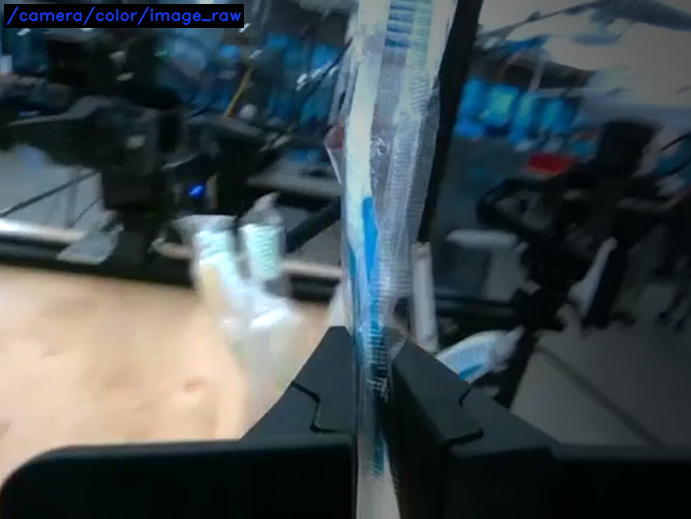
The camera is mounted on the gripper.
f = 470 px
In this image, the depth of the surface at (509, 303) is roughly 74.5 centimetres.
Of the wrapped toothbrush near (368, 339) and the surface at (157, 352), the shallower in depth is the wrapped toothbrush near (368, 339).
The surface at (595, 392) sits 232.9 centimetres from the camera.
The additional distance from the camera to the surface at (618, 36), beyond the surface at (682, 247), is 336.9 centimetres.
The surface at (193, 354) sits 45.8 centimetres from the camera.
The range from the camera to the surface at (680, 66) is 389.3 centimetres.
